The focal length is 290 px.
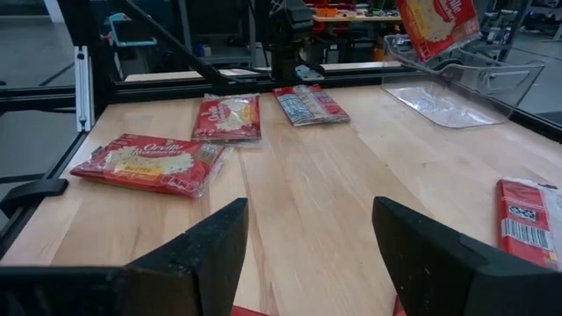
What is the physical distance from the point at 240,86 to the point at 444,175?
1.311ft

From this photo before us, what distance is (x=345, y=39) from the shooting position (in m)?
2.767

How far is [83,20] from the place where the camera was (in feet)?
1.495

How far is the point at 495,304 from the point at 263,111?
48.1 cm

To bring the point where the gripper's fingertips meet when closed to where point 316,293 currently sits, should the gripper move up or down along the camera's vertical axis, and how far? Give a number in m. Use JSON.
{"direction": "down", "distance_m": 0.089}

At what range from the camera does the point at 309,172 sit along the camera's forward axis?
14.35 inches

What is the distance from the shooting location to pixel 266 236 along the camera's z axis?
0.275 metres

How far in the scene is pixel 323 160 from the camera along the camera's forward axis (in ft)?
1.274

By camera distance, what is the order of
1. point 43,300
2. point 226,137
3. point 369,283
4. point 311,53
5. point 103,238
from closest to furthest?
1. point 43,300
2. point 369,283
3. point 103,238
4. point 226,137
5. point 311,53

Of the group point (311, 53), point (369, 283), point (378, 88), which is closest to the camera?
point (369, 283)

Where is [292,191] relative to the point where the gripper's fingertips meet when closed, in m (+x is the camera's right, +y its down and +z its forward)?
(0.001, 0.019, 0.223)

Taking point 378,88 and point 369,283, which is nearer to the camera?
point 369,283

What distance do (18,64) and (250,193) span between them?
410.2cm

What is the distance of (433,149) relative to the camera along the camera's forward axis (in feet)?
1.361

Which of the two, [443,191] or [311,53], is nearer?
[443,191]

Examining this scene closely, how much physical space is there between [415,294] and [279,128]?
396 millimetres

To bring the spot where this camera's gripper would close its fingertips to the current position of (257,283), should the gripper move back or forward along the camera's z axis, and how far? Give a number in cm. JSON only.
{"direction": "forward", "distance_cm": 12.5}

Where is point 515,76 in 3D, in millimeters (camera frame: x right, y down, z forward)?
(364, -130, 442)

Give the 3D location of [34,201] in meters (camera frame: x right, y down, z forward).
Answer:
(-0.274, 0.046, 0.310)

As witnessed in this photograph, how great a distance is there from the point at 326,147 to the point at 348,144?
0.035 m

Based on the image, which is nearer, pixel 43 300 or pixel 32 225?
pixel 43 300

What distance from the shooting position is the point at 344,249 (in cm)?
26.4

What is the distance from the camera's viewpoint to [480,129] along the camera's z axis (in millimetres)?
471

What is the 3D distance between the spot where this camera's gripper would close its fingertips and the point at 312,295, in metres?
0.148

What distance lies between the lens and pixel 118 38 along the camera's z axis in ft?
6.961

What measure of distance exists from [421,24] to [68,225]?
1.845 feet

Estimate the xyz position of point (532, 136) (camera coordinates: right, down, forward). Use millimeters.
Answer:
(402, -37, 453)
